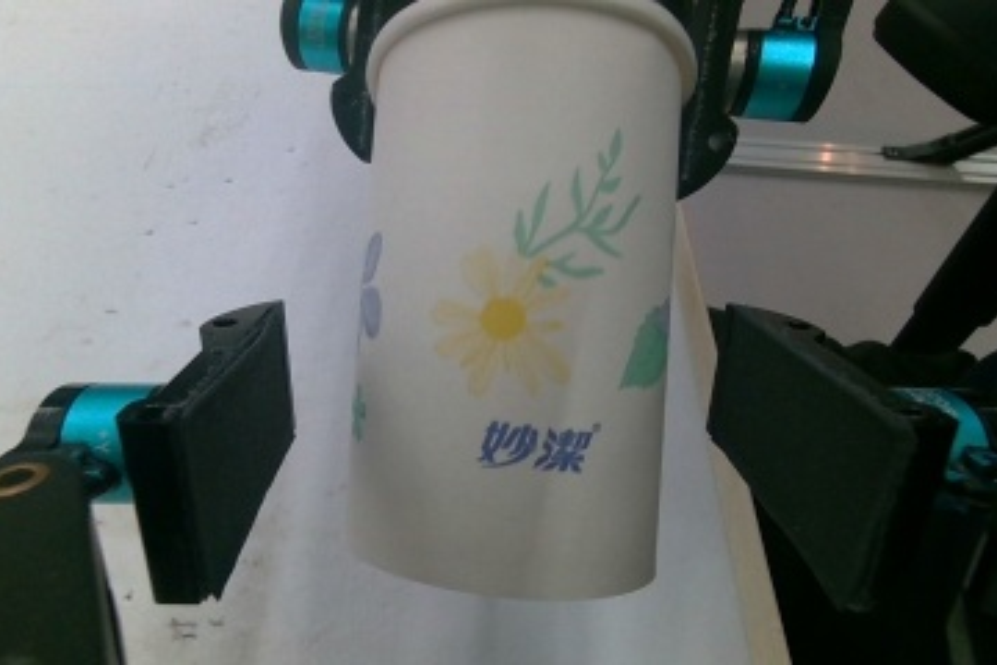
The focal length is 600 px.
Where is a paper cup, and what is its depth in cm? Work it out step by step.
Pixel: (527, 90)
Edges: (364, 289), (666, 303)
Span in the image = √((666 - 364)² + (303 - 289)²) = 302 px
Actual span ≈ 4.0 cm
Depth = focal length · actual span / span in the image = 600 · 4.0 / 302 = 7.9 cm
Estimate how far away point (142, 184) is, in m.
0.279
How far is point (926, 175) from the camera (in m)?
1.043
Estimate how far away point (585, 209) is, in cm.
7.2
